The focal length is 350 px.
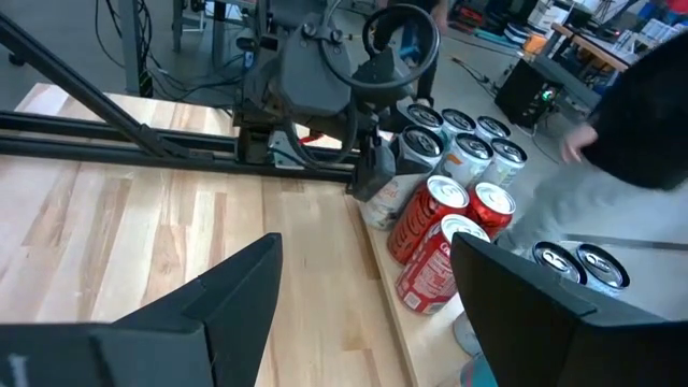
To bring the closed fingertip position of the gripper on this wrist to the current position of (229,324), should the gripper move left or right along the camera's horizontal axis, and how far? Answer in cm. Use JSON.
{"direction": "left", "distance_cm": 3.2}

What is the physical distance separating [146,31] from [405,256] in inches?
67.52

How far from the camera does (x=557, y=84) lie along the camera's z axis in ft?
10.187

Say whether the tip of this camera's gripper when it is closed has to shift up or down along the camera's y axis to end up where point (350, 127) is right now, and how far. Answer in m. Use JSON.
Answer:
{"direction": "up", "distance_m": 0.083}

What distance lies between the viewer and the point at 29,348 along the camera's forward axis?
0.034 meters

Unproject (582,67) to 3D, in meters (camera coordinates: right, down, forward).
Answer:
(2.242, -1.153, 3.221)

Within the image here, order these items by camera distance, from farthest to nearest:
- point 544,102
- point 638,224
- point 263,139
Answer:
point 544,102 > point 638,224 > point 263,139

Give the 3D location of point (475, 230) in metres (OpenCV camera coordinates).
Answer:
(0.145, 0.043, 0.377)

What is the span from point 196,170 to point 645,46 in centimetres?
375.5

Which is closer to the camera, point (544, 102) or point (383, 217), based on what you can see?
point (383, 217)

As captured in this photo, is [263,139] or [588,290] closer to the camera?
[588,290]

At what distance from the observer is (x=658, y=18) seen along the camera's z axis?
2851mm

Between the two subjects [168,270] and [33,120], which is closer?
[168,270]

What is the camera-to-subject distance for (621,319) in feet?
0.188

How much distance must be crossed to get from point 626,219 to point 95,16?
13.355ft

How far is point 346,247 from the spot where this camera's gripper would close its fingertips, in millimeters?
430

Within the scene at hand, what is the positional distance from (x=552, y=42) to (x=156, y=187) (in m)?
3.877

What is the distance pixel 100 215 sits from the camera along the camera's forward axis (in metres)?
0.451

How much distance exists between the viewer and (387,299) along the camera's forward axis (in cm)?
48.6

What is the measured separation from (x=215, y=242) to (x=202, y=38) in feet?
8.631

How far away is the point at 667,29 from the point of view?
2752mm

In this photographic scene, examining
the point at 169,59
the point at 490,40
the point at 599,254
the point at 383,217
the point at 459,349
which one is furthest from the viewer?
the point at 490,40

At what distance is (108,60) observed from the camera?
2036 mm

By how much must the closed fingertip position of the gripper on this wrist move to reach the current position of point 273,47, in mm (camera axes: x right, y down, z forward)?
(-75, -153, 219)

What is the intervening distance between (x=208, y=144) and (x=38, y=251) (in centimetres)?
27.0

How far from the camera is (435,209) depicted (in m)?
0.405

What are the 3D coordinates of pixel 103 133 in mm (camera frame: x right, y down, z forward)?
(-368, -88, 536)
